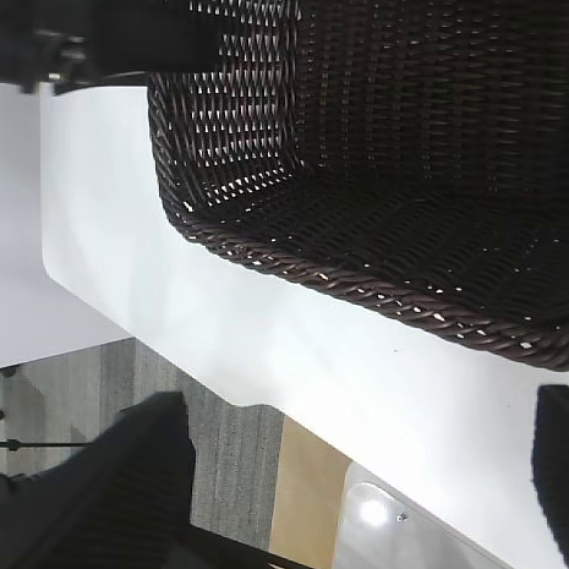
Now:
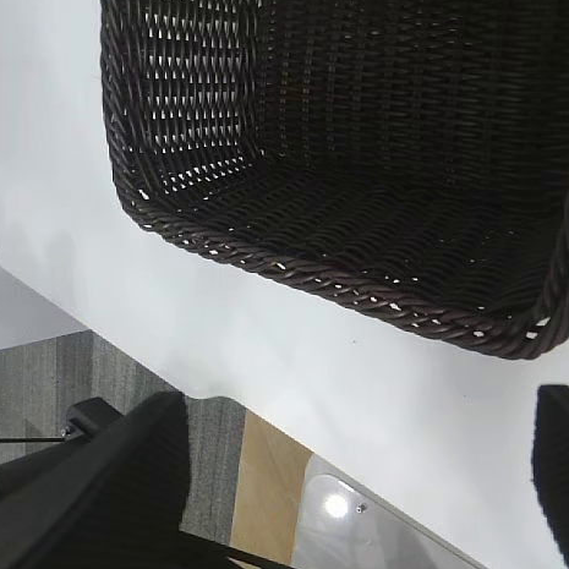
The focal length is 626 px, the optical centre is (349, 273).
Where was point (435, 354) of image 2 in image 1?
[480, 365]
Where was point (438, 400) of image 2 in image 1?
[481, 411]
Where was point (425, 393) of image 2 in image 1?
[468, 403]
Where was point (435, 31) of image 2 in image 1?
[475, 39]
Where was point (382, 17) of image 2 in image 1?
[422, 27]
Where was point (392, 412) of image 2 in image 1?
[434, 423]
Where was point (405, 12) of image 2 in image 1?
[445, 21]
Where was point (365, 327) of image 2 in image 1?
[408, 337]
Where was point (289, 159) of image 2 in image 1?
[329, 169]
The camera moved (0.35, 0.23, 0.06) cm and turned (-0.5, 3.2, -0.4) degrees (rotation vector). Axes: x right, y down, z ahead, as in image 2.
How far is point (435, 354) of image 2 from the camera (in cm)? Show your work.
In image 1: (480, 365)
Lens distortion: small
Without the rotation = (480, 365) rotated by (0.5, -3.2, 0.4) degrees = (443, 359)
Disparity in x = 443 - 435 = 8 px, too small to triangulate
Depth by eye ≈ 37.9 cm
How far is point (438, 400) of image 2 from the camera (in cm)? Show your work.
In image 1: (481, 411)
Lens distortion: small
Without the rotation = (481, 411) rotated by (0.5, -3.2, 0.4) degrees = (444, 405)
Disparity in x = 444 - 438 = 6 px, too small to triangulate
Depth by eye ≈ 37.9 cm
